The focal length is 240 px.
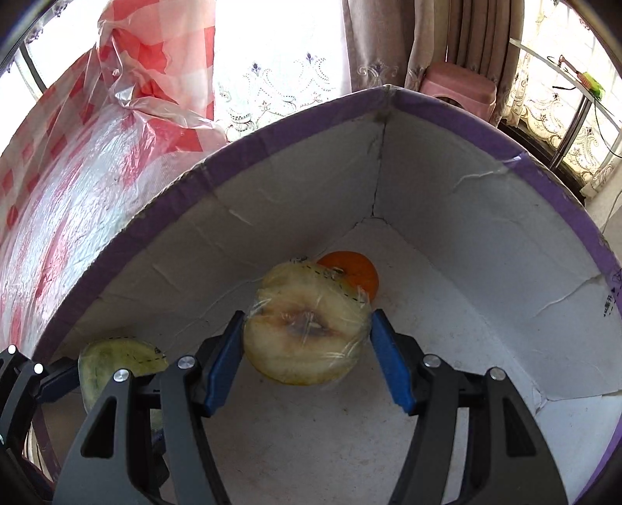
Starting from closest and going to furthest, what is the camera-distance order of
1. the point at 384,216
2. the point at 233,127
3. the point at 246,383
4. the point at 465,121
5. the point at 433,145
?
the point at 465,121, the point at 433,145, the point at 246,383, the point at 384,216, the point at 233,127

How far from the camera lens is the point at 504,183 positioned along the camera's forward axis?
0.282 feet

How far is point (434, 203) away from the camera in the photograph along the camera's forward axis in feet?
0.439

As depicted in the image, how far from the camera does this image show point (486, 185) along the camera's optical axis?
9.6 cm

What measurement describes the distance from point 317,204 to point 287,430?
152 mm

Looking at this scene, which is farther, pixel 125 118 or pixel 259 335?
pixel 125 118

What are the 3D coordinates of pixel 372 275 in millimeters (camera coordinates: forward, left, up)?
(142, -38, -12)

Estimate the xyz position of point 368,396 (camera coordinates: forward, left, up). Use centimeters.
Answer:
(13.7, -3.9, -9.3)

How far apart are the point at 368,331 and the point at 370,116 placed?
108 mm

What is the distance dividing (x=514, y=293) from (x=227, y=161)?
0.584 ft

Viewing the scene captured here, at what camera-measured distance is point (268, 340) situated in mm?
104

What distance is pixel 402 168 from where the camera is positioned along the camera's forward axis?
134 mm

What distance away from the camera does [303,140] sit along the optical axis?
0.099m

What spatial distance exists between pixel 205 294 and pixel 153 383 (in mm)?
78

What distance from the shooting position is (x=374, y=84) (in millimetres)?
705

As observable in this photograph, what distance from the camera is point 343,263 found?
142 mm

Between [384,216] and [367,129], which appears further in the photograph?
[384,216]
